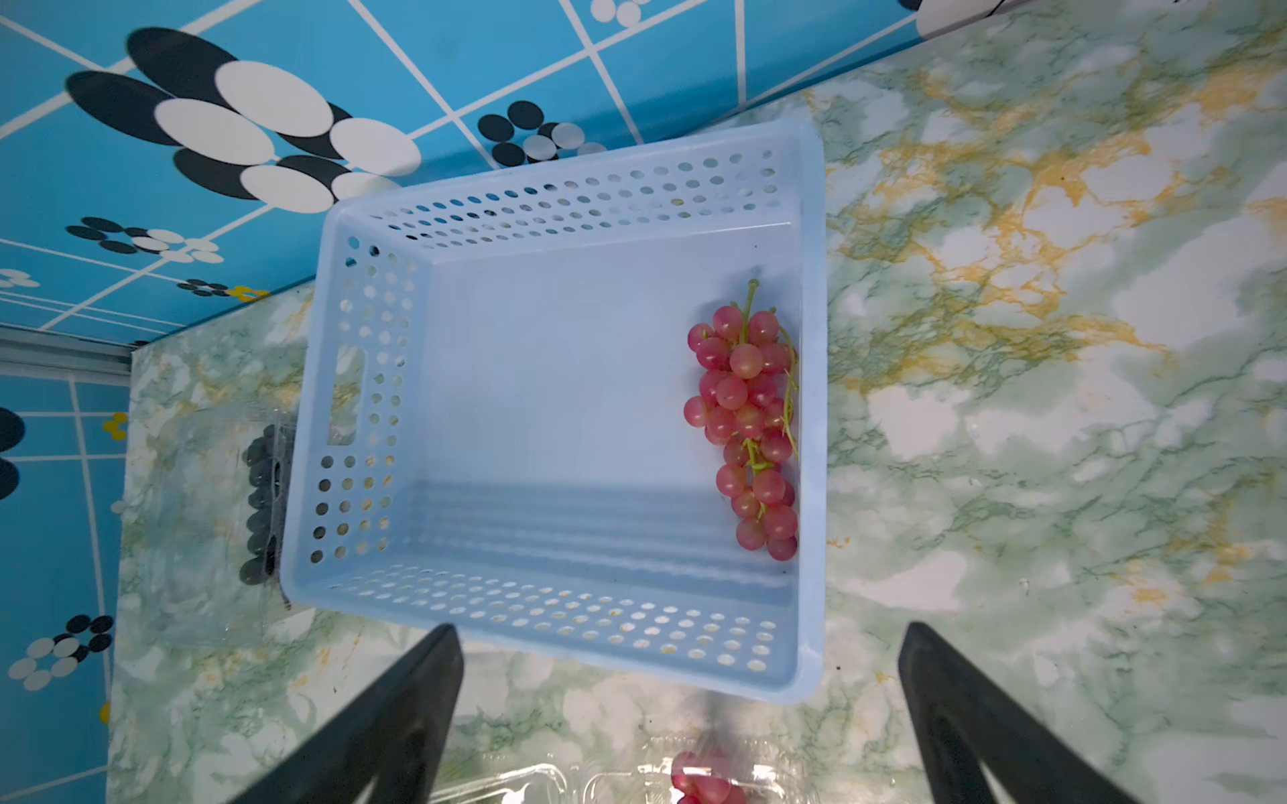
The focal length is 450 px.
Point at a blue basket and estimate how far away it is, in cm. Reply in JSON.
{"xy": [558, 203], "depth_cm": 29.6}
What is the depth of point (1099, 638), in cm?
22.5
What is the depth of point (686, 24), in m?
0.287
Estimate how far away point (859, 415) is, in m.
0.270
